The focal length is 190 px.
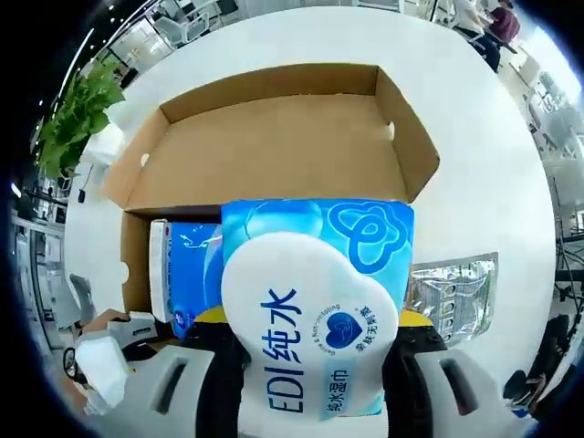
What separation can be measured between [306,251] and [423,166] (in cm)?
8.6

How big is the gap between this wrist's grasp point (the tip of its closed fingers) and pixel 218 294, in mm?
90

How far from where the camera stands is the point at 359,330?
6.4 centimetres

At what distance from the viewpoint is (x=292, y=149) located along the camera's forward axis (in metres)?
0.147

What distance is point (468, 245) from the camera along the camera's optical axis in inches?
6.91

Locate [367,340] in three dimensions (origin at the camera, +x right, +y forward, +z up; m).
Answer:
(0.026, 0.064, -0.047)

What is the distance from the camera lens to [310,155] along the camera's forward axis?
141mm

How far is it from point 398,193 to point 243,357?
0.422 ft

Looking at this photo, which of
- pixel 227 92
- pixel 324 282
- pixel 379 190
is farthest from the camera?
pixel 227 92

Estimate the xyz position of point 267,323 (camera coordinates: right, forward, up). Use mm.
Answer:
(-14, 67, -39)

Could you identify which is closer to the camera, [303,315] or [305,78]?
[303,315]

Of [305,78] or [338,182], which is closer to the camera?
[338,182]

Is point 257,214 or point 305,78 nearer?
point 257,214

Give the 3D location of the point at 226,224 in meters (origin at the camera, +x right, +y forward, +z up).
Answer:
(-0.032, 0.075, -0.001)

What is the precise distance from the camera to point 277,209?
0.072m

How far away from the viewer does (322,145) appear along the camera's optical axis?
0.144 meters

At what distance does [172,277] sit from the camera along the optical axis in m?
0.164

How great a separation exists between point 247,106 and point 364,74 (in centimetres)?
13.7

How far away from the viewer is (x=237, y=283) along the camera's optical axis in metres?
0.069

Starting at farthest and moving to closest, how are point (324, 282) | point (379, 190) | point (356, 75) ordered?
point (356, 75), point (379, 190), point (324, 282)

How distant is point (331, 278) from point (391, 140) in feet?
0.429

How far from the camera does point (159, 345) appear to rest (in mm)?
136

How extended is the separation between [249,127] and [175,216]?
117 millimetres

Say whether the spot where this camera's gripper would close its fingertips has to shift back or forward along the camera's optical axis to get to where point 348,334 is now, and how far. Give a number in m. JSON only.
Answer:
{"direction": "back", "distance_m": 0.063}

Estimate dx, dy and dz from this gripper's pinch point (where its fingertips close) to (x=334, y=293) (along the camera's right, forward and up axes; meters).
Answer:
(0.000, -0.063, 0.030)

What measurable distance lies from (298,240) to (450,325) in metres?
0.241

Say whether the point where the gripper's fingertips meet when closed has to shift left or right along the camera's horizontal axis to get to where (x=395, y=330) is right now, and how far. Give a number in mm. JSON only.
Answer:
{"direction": "right", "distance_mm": 27}
